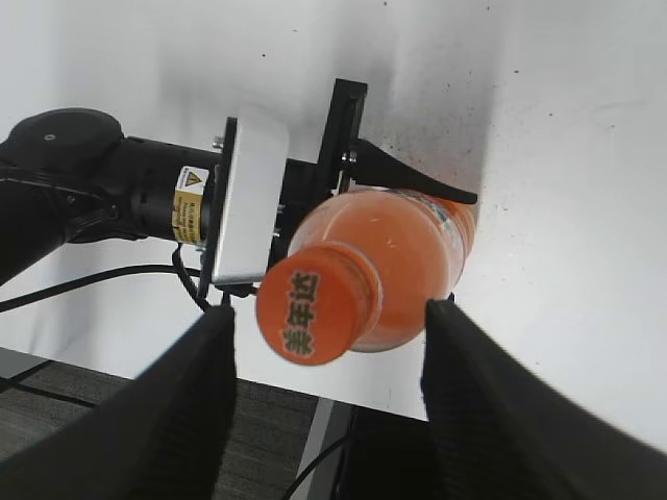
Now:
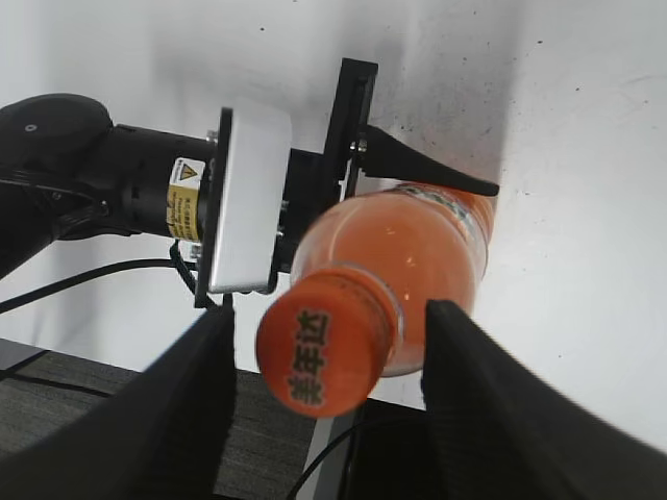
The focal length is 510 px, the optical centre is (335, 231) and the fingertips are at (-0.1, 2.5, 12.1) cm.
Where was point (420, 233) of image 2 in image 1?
[401, 223]
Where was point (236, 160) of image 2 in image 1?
[239, 162]
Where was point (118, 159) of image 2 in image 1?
[128, 167]
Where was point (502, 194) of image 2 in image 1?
[483, 209]
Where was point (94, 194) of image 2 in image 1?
[106, 197]
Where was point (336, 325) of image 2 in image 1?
[324, 284]
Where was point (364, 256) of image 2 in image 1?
[351, 236]
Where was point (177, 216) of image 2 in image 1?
[182, 219]
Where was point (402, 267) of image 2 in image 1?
[384, 247]
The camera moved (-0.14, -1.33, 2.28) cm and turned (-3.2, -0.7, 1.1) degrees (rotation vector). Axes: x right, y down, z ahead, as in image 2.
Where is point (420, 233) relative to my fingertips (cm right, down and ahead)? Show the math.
Match in image 1: (401, 223)
Lens distortion: small
Corrected for the turn = (401, 223) rotated by (3.2, 0.7, -1.1) degrees = (407, 193)
Shift in y = 193 - 233 = -40 px
Pixels from centre = 193 - 231 = -38 px
Depth = (focal length * move down - pixels from centre * move ahead) / shift = (510 * (-1.33) - (-38) * 2.28) / (-40) = (-678.3 - (-86.64)) / (-40) = -591.66 / (-40) = 14.8 cm
Right of the camera = (x - centre x) * depth / focal length = (420 - 335) * 14.8 / 510 = 2.5 cm
Down from the camera = (y - centre y) * depth / focal length = (233 - 231) * 14.8 / 510 = 0.1 cm
Offset = (right, down, depth) - fingertips = (2.5, 0.1, 14.8) - (-0.1, 2.5, 12.1) = (2.6, -2.4, 2.7) cm
Between the fingers? no
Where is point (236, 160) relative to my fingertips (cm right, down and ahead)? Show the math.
Match in image 1: (239, 162)
Lens distortion: small
Corrected for the turn = (239, 162) rotated by (3.2, 0.7, -1.1) degrees = (243, 135)
Shift in y = 135 - 160 = -25 px
Pixels from centre = 135 - 231 = -96 px
Depth = (focal length * move down - pixels from centre * move ahead) / shift = (510 * (-1.33) - (-96) * 2.28) / (-25) = (-678.3 - (-218.88)) / (-25) = -459.42 / (-25) = 18.4 cm
Right of the camera = (x - centre x) * depth / focal length = (236 - 335) * 18.4 / 510 = -3.6 cm
Down from the camera = (y - centre y) * depth / focal length = (160 - 231) * 18.4 / 510 = -2.6 cm
Offset = (right, down, depth) - fingertips = (-3.6, -2.6, 18.4) - (-0.1, 2.5, 12.1) = (-3.5, -5.1, 6.3) cm
Between the fingers? no
